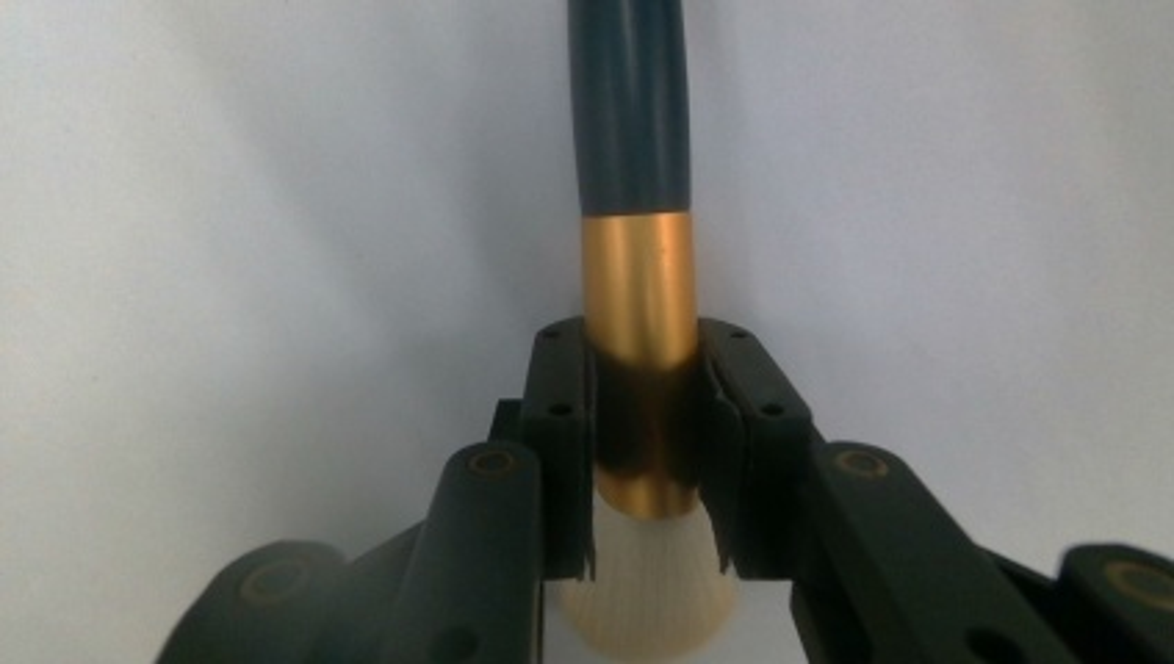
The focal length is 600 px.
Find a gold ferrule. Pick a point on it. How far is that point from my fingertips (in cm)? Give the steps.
Where the fingertips would meet: at (633, 366), depth: about 11.2 cm
Gold ferrule: at (638, 244), depth: about 7.4 cm
Forward = object depth - fingertip depth = 7.4 - 11.2 = -3.8 cm
Right of the fingertips: about -0.2 cm
Down from the fingertips: about -1.7 cm
Straight-line distance = sqrt(forward^2 + right^2 + down^2) = sqrt((-3.8)^2 + (-0.2)^2 + (-1.7)^2) = 4.2 cm
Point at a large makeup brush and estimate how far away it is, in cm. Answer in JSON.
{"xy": [646, 612], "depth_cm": 7.8}
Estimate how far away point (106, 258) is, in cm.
10.5
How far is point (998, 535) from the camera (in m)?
0.12
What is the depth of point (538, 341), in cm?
8.4
